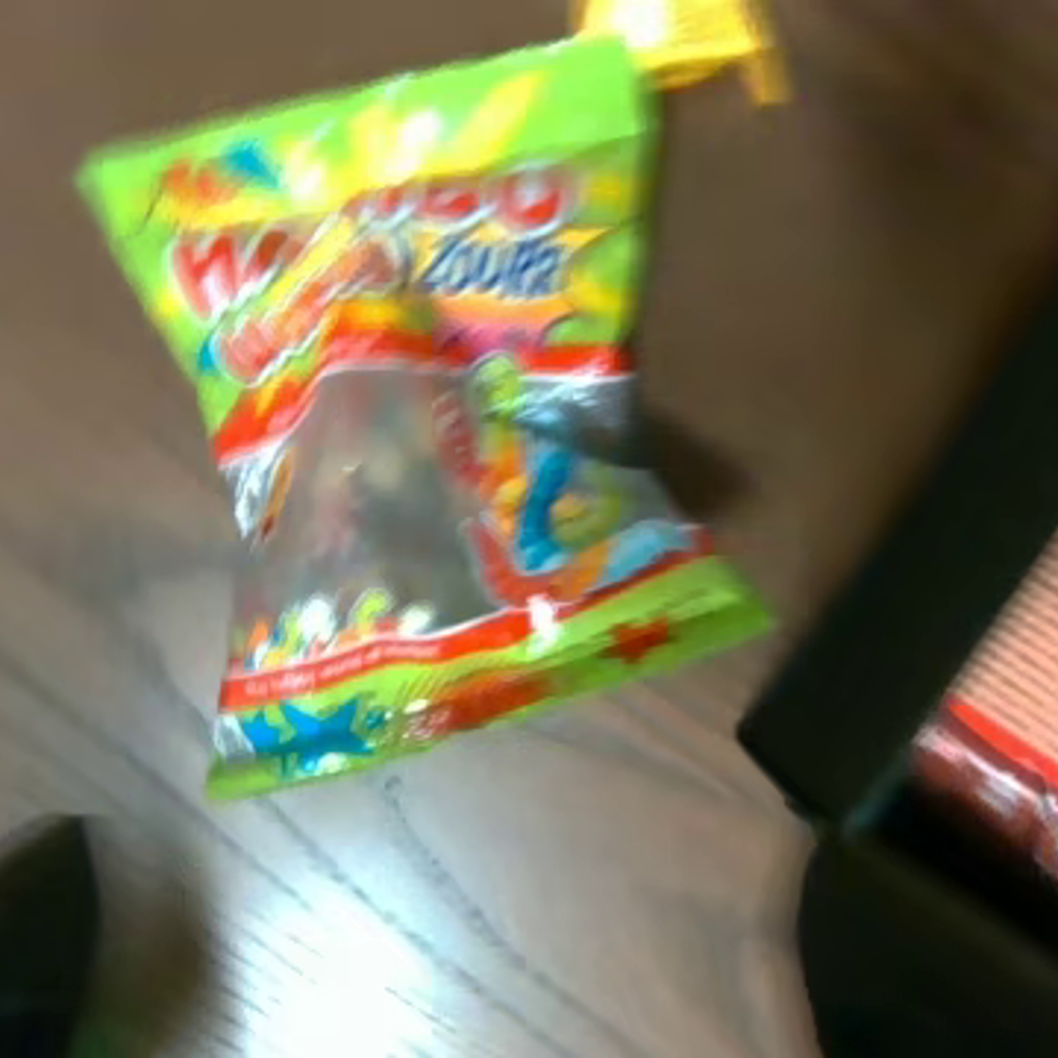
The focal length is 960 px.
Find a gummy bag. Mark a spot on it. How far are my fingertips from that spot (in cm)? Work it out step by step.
Where the fingertips would meet: at (429, 868), depth: about 9.5 cm
Gummy bag: at (377, 236), depth: about 24.1 cm
Ahead = object depth - fingertip depth = 24.1 - 9.5 = 14.6 cm
Right of the fingertips: about -1.5 cm
Down from the fingertips: about -10.8 cm
Total distance = sqrt(ahead^2 + right^2 + down^2) = sqrt(14.6^2 + (-1.5)^2 + (-10.8)^2) = 18.2 cm
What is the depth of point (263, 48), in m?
0.268
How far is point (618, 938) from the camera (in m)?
0.266
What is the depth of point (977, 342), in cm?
25.2
